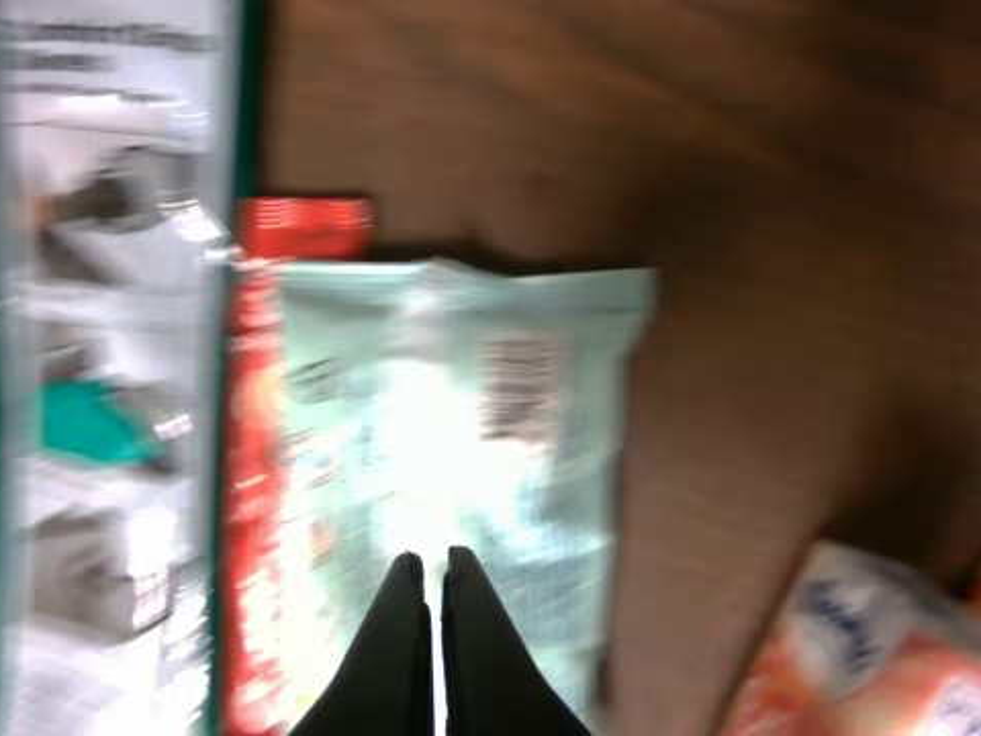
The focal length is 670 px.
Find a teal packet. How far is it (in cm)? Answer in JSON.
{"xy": [456, 360], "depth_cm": 15.9}
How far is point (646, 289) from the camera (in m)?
0.159
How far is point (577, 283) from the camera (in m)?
0.160
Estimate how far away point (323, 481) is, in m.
0.169
